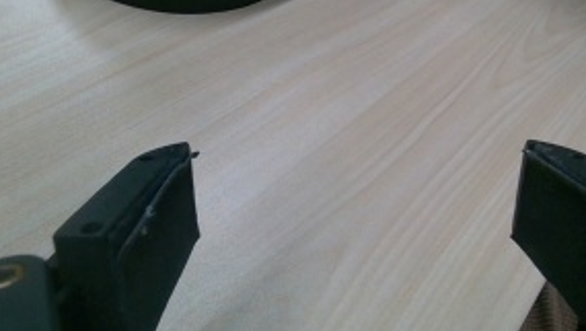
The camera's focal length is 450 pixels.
**Taking point x=288, y=299 as the reference, how far behind it is point x=383, y=194 in depth? No need to be exact.**
Relative to the camera, point x=383, y=194 is deeper than point x=288, y=299 by 3 centimeters.

**what depth is point x=126, y=290 at
No need to be exact.**
From the viewpoint of this photo, point x=126, y=290 is 7 centimeters away.

**What's the camera depth reading for point x=428, y=79? No need to be exact.**
The photo places point x=428, y=79 at a depth of 24 centimeters.

**From where the camera stands, is point x=574, y=83 or point x=286, y=112 closer?**
Of point x=574, y=83 and point x=286, y=112, the shallower in depth is point x=286, y=112.

**What distance is there between point x=383, y=194 and point x=574, y=83? No need to be exact.**
Point x=383, y=194 and point x=574, y=83 sit about 16 centimeters from each other.

**Please report the distance between the lens and point x=264, y=27. No need to be exact.**
The range from the camera to point x=264, y=27 is 23 centimeters.

**What is the true 3D distance from point x=126, y=290 to point x=286, y=112? No need to be exact.**
Measured point to point, point x=126, y=290 and point x=286, y=112 are 14 centimeters apart.

